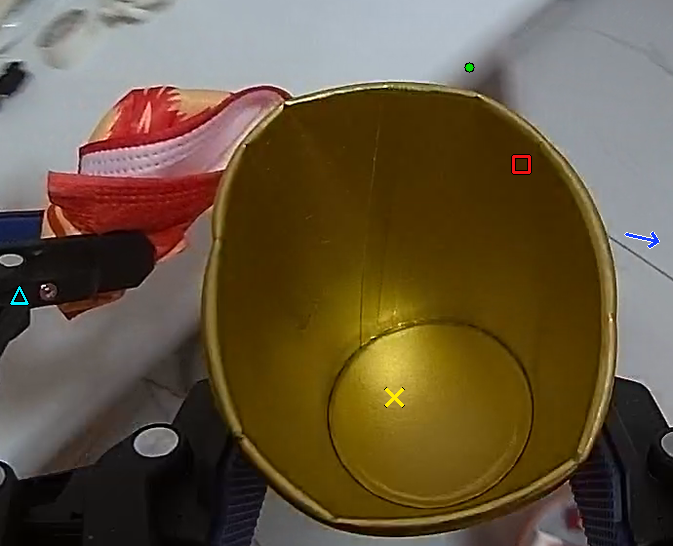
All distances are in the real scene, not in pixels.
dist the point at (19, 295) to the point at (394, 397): 9.4 centimeters
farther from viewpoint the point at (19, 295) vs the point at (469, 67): the point at (469, 67)
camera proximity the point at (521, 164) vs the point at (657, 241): the point at (521, 164)
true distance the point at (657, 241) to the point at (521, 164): 98.9 centimeters
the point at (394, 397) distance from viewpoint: 13.4 centimeters
